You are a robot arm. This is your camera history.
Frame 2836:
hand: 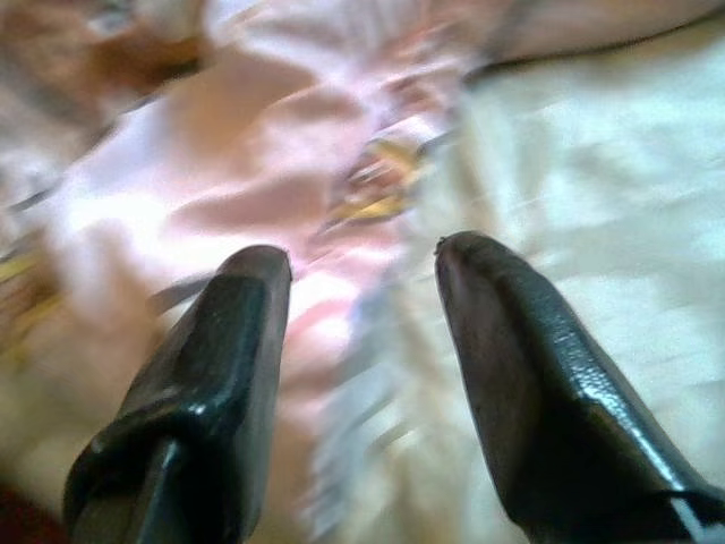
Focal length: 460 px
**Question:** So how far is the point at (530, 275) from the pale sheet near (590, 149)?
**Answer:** Around 12.1 inches.

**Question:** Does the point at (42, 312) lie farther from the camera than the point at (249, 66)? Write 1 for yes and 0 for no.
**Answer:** 0

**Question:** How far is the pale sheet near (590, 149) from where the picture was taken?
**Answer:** The camera is 12.9 inches from the pale sheet near (590, 149).

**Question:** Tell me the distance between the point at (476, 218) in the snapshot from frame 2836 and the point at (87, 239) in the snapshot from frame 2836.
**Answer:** ~8.9 inches

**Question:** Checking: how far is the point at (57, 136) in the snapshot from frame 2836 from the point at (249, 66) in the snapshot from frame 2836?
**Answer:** They're about 5.4 inches apart.

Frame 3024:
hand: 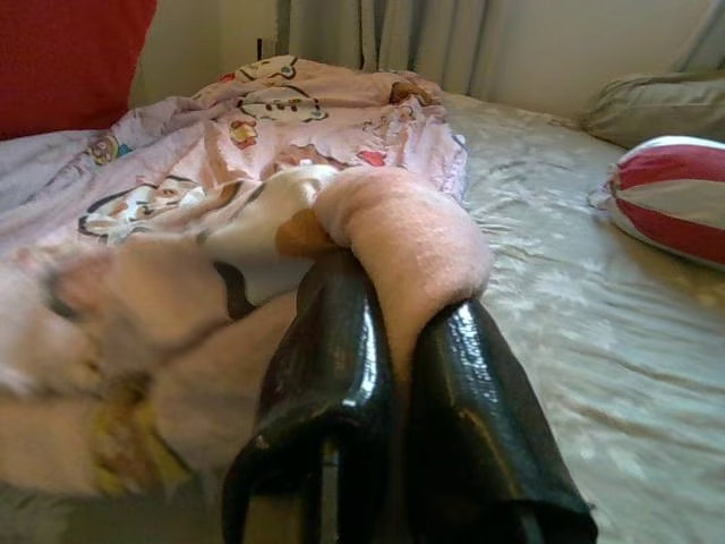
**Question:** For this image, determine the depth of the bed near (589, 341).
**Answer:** That's 25.2 inches.

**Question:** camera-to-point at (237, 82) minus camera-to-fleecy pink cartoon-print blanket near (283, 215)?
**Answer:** 44.3 inches behind.

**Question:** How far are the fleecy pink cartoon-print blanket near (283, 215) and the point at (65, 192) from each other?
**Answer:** About 29.2 inches, straight-line.

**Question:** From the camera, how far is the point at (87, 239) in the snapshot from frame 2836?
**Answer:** Estimated at 9.5 inches.

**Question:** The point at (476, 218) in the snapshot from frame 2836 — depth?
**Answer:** The depth is 11.5 inches.

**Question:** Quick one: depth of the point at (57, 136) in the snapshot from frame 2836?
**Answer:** Somewhere near 12.0 inches.

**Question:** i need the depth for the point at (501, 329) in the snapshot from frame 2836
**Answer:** Roughly 2.7 inches.

